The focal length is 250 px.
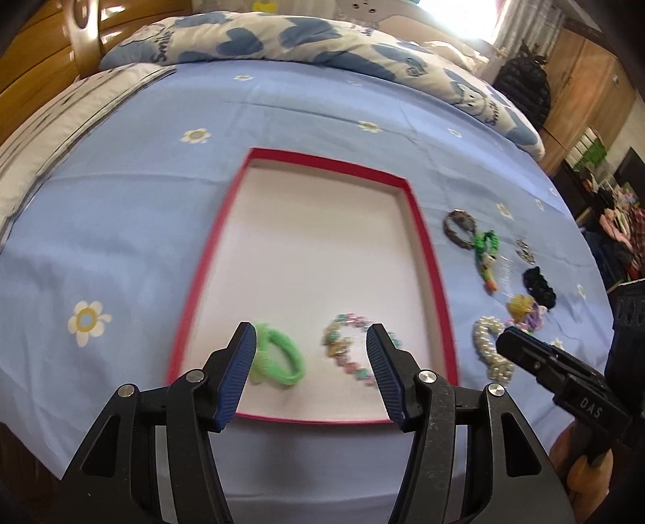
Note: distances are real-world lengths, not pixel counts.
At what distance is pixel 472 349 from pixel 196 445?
0.260 metres

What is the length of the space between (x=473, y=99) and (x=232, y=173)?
973 millimetres

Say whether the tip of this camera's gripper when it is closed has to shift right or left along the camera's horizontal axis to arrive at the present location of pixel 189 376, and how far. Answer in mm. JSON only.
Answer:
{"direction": "left", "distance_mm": 42}

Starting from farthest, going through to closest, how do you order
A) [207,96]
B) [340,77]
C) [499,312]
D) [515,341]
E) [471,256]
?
[340,77], [207,96], [471,256], [499,312], [515,341]

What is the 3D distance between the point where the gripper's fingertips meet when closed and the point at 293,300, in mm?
77

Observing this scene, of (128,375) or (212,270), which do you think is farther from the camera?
(212,270)

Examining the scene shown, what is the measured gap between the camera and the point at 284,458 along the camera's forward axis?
0.131 meters

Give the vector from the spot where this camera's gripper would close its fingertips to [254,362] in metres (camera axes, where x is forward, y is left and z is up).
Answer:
(0.037, 0.040, -0.035)

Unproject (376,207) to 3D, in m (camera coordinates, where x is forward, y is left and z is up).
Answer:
(0.296, -0.081, 0.072)

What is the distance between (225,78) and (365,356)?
65.8 cm

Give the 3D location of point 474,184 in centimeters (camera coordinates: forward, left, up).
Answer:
(40.4, -33.0, 16.3)

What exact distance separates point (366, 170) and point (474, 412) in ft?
0.983

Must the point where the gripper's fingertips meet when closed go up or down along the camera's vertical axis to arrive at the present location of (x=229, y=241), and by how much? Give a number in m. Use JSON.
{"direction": "up", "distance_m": 0.057}

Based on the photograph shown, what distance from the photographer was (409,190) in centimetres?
29.5

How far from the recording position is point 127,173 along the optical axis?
0.251 metres

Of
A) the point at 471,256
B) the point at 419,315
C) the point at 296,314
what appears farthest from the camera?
the point at 471,256

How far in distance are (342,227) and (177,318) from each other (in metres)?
0.186

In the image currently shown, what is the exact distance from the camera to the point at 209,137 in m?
0.318

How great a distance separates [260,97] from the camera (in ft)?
1.376

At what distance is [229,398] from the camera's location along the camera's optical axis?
7.6 cm

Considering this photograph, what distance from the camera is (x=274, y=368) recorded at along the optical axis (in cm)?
16.6

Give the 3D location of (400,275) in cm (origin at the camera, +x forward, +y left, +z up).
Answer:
(24.4, -9.2, -1.0)

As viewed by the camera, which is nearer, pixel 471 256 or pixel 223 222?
pixel 223 222

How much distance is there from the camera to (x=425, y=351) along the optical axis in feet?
0.655

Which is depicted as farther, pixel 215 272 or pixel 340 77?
pixel 340 77

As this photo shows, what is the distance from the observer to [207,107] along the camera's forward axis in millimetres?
373

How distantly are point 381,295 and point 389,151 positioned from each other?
28.6 centimetres
